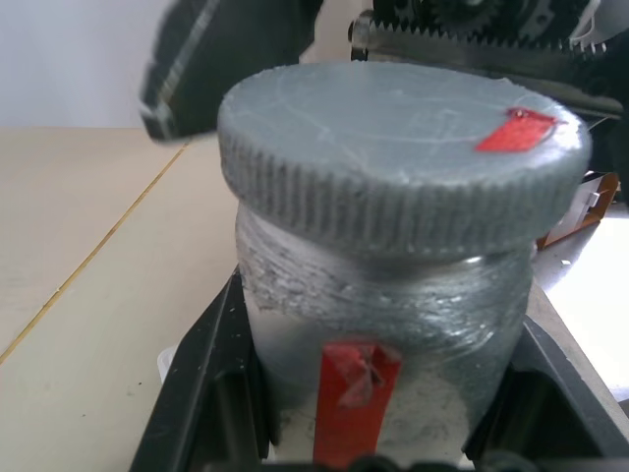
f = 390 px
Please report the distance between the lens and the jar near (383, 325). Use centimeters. About 5.2 cm
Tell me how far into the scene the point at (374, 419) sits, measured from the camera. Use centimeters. About 5.8 cm
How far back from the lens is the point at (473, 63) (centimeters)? About 9.1 cm
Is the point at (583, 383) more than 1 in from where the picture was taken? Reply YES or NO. YES
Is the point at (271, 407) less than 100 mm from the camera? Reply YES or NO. YES
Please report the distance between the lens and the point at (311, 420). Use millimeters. About 61 mm
